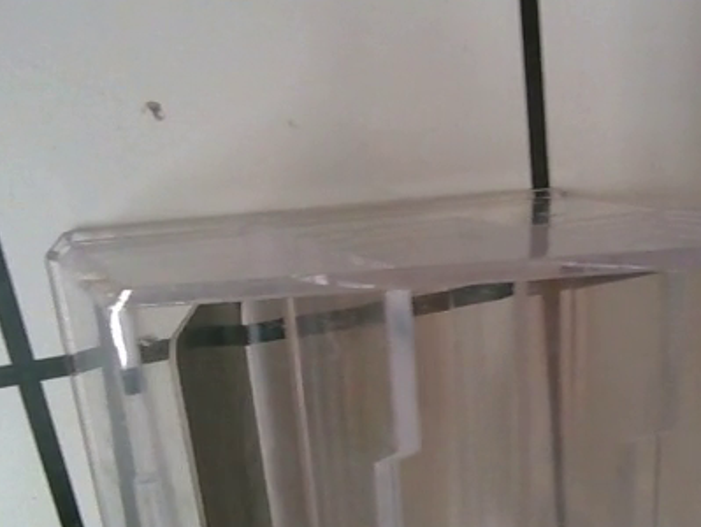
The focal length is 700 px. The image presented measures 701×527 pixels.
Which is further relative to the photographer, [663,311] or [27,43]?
[663,311]

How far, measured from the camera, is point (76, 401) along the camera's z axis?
131 millimetres

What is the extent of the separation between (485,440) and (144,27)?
10.0 centimetres

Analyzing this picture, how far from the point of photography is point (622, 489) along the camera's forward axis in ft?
0.49

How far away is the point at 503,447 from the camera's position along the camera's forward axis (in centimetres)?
14.4

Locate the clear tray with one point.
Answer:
(563,255)

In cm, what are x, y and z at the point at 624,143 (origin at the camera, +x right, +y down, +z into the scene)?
(5.5, -2.4, 13.7)

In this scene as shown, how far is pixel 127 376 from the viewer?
0.13m

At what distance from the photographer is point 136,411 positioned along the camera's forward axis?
12.9 centimetres

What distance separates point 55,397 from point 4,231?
3.1 centimetres

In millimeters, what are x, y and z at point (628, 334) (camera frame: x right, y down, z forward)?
(60, 15, 144)

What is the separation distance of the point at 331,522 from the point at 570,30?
10.8cm

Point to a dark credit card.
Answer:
(220, 501)

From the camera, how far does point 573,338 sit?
142 mm

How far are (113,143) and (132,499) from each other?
0.217 feet

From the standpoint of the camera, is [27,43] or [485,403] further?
[485,403]

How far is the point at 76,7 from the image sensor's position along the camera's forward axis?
120 millimetres

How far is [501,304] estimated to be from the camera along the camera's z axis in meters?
0.14

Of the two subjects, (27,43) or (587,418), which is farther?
(587,418)
